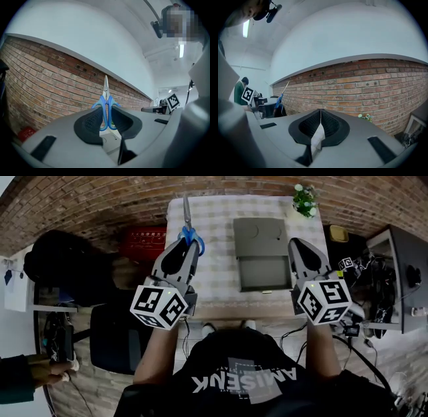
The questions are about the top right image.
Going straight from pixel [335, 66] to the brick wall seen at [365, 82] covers 349 millimeters.
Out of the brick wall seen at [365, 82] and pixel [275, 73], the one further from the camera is pixel [275, 73].
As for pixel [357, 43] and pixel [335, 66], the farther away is pixel [335, 66].
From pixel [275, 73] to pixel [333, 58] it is 1537 millimeters.
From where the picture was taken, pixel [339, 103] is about 485 millimeters away.
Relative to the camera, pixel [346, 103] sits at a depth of 455 millimeters.
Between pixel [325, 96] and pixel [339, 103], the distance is 175 millimeters.
